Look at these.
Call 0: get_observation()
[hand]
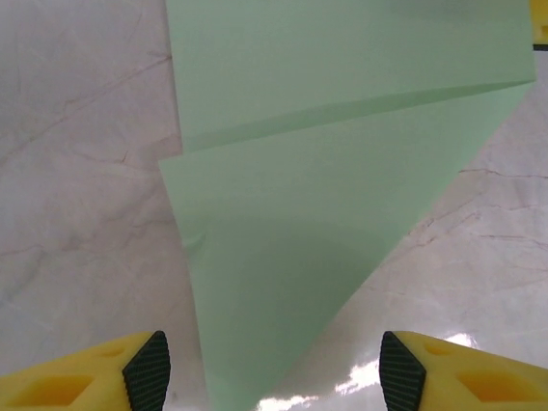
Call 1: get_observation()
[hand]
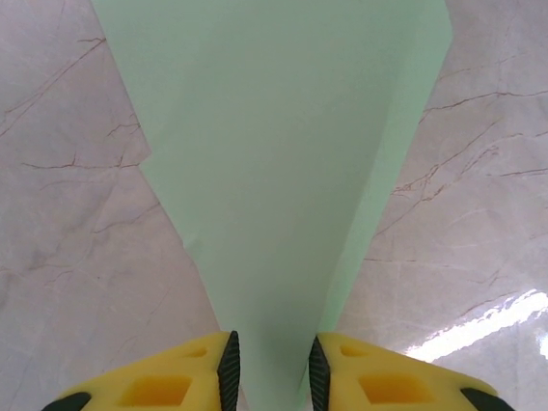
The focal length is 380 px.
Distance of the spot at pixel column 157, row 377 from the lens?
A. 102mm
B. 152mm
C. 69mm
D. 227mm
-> C
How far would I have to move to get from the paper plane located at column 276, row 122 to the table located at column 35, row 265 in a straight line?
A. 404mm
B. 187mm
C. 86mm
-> C
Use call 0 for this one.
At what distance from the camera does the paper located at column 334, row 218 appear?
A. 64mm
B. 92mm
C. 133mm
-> C
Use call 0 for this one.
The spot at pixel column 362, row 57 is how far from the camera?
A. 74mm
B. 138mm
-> B
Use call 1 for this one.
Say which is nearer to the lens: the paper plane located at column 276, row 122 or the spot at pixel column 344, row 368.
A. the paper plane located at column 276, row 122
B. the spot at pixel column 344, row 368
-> B
